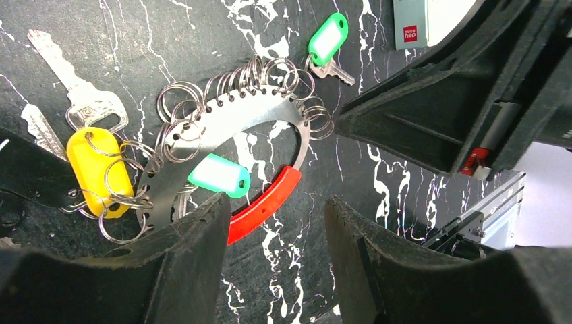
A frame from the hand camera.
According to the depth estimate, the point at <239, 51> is 7.2 in from the camera.
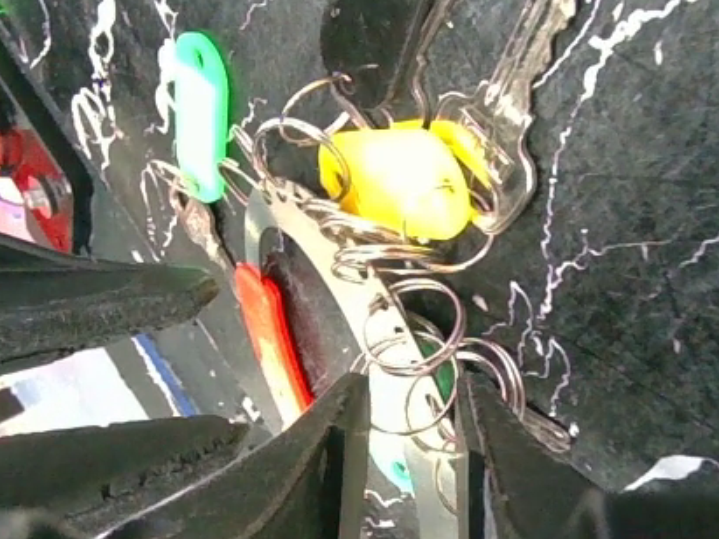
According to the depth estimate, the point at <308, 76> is 6.7 in from the camera.
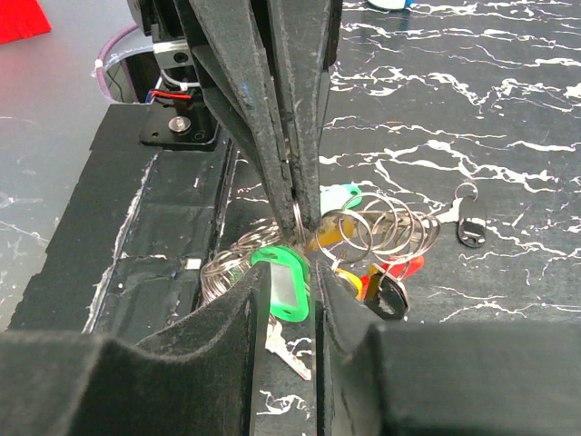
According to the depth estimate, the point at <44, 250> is 11.8 in from the camera.
